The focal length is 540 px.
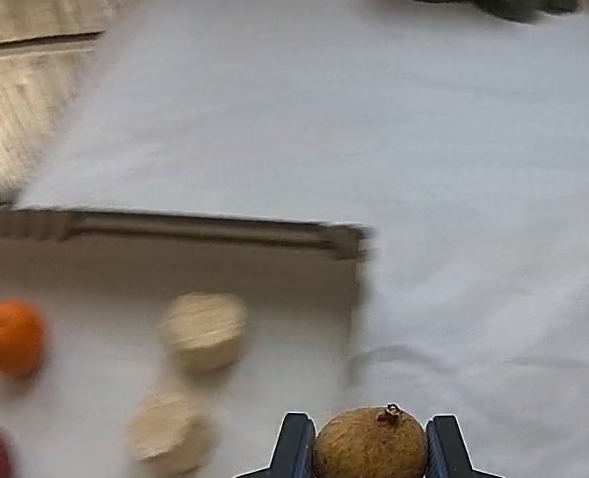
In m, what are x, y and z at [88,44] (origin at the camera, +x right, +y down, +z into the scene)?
(-0.328, -0.310, 0.774)

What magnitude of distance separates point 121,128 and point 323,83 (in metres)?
0.120

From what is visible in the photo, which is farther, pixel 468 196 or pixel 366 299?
pixel 468 196

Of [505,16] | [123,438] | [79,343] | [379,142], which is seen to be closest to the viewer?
[123,438]

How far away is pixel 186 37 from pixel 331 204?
0.183m

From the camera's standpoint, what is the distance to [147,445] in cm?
17.1

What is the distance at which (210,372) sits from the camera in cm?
20.6

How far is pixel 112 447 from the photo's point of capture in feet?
0.621

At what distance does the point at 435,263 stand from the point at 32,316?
0.573ft

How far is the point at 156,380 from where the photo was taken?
20.5 centimetres

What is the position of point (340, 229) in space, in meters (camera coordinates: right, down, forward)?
(0.017, -0.004, 0.203)

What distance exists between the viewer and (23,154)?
1.016 m

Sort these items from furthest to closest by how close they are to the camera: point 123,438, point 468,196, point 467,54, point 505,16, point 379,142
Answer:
point 505,16 > point 467,54 > point 379,142 > point 468,196 > point 123,438

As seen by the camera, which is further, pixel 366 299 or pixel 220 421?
pixel 366 299

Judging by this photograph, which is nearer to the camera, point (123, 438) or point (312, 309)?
point (123, 438)

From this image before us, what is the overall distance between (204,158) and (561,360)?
0.650 feet

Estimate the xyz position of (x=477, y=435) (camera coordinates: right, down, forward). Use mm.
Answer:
(68, 73, 186)

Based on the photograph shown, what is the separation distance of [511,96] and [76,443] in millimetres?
295

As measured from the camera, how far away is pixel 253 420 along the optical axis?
193 millimetres

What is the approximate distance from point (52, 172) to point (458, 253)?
0.726 feet

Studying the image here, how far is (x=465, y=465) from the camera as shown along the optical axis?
92 mm

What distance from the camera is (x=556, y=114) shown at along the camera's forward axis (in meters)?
0.292

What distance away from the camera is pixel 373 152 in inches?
10.82
